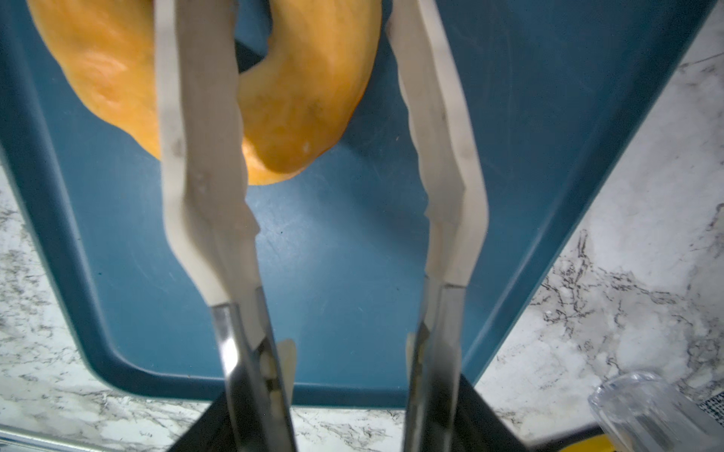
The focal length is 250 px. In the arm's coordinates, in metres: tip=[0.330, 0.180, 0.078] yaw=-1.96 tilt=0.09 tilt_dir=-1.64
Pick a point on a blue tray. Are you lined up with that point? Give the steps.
Blue tray: at (566, 66)
Where the gripper would land: (340, 264)
Gap right in the picture ≈ 0.099 m
Gap up in the picture ≈ 0.095 m
Picture right, in the arm's axes = (cos(yaw), sin(yaw)) = (cos(-1.96), sin(-1.96)) = (-0.379, -0.925)
Picture up, in the arm's axes = (-sin(yaw), cos(yaw)) = (0.925, -0.379)
Move = gap right · picture right + gap up · picture up = 0.099 · (-0.379, -0.925) + 0.095 · (0.925, -0.379) = (0.050, -0.128) m
New position = tip + move = (0.330, 0.180) + (0.050, -0.128) = (0.380, 0.052) m
Distance to move = √(0.050² + (-0.128)²) = 0.137 m
Lined up (within 0.02 m)? 0.137 ≥ 0.02, so no
